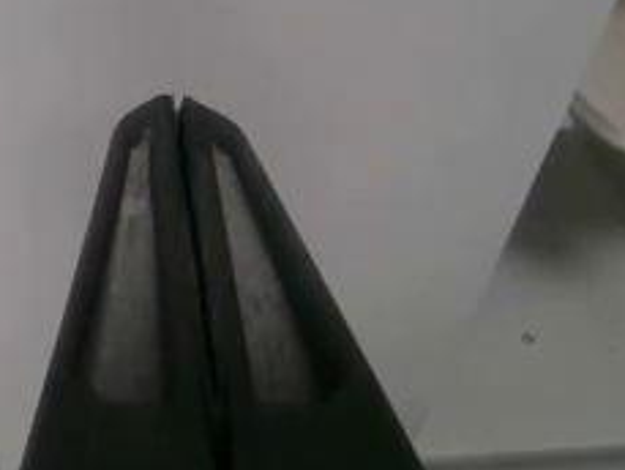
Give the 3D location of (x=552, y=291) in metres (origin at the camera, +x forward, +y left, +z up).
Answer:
(0.687, -0.162, -0.037)

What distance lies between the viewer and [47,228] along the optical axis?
34.6 centimetres

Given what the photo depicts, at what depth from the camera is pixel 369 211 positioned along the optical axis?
1.287ft

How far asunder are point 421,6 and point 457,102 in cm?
5.0

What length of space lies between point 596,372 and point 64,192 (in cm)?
42.8

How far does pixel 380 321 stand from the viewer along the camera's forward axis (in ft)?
1.478

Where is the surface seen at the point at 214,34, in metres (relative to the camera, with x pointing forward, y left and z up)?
(0.304, 0.033, 0.069)

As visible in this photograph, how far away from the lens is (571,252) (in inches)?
28.11

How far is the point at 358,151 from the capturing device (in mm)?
364

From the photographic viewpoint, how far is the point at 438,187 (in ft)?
1.286

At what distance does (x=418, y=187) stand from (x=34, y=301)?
0.169m

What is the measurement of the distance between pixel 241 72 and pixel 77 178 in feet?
0.243

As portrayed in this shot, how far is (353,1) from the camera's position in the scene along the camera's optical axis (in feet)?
1.019

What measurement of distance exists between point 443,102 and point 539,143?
5.1 cm

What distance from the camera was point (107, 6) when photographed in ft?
0.928

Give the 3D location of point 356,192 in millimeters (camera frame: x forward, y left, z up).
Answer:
(381, -16, 18)

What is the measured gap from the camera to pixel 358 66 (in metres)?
0.333
